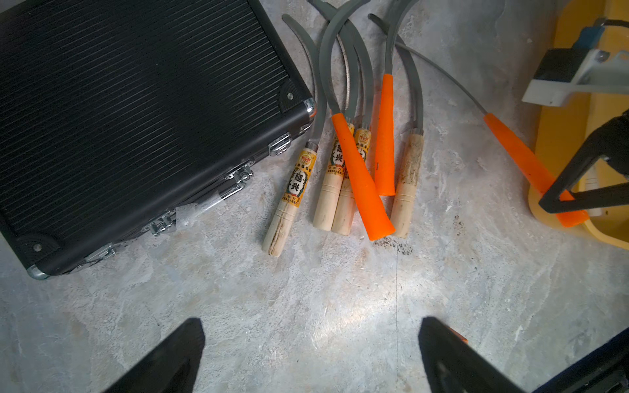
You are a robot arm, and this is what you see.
- claw alignment to the black case at pixel (151,94): 15 cm left, 8 cm up
- remaining gripper advance to the black case at pixel (151,94): 16 cm
